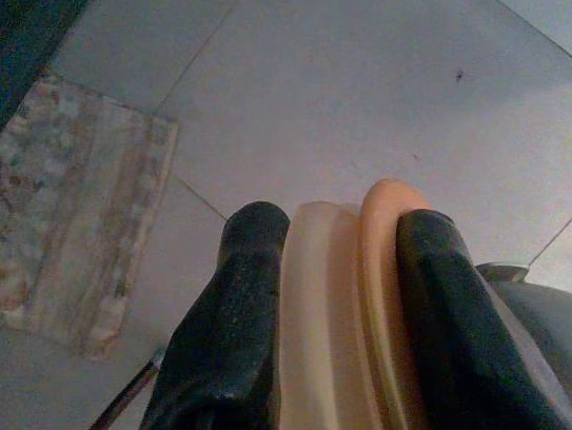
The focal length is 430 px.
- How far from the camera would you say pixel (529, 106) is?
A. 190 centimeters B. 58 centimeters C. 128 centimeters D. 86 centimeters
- B.
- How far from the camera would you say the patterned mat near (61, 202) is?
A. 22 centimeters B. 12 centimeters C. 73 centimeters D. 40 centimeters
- C.
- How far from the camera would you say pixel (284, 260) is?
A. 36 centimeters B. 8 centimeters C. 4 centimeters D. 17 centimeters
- B.
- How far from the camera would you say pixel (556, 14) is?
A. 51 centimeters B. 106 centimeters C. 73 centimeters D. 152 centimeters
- A.
